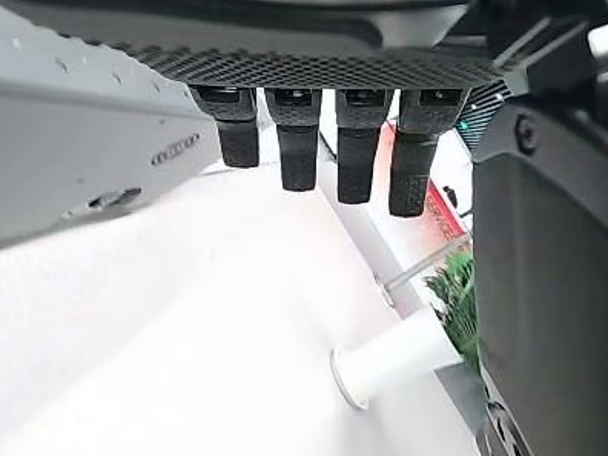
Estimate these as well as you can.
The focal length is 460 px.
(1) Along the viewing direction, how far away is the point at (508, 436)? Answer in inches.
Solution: around 3.9 inches
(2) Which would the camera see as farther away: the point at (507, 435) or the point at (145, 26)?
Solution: the point at (507, 435)
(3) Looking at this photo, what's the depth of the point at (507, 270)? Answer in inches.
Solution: around 3.3 inches
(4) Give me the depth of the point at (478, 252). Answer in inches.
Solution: around 3.6 inches
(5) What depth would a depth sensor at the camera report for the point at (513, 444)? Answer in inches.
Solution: around 3.9 inches
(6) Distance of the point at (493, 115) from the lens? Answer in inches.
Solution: around 3.0 inches
